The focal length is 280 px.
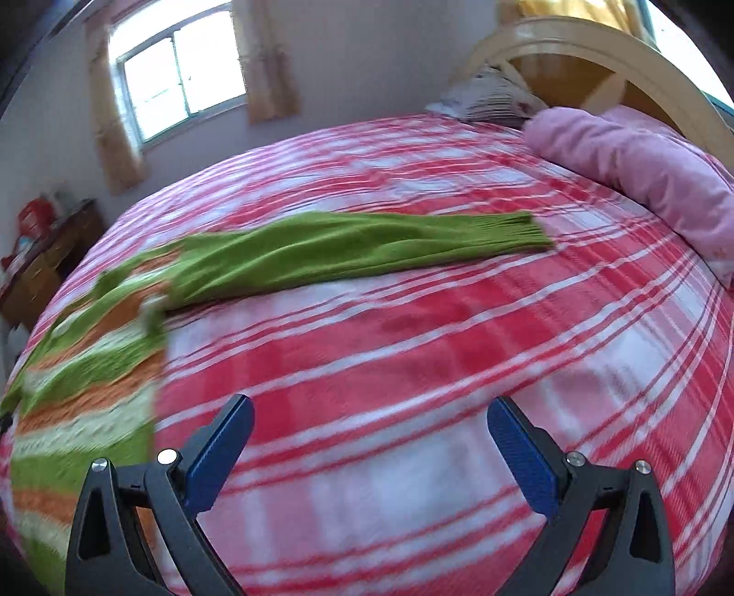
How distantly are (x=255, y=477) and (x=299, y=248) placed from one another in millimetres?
195

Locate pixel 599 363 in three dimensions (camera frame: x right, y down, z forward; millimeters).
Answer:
(150, 31, 137)

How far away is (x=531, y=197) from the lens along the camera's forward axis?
31.3cm

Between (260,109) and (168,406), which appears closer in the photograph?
(168,406)

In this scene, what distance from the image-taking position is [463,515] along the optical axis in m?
0.102

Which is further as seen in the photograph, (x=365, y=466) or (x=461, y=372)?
(x=461, y=372)

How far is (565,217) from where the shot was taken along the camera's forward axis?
0.877 ft

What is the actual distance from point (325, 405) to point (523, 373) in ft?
0.393

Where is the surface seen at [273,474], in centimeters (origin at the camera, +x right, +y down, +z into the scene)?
(-5.3, 8.7, 13.0)

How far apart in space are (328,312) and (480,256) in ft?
0.466

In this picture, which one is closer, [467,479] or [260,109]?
[467,479]

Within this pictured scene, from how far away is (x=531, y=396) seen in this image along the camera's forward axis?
0.136 metres

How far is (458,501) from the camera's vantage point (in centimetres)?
10.8

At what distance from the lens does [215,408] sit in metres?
0.160

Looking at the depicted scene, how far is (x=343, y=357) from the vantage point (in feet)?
0.587

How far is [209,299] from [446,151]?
0.514 meters

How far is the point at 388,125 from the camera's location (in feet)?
2.821
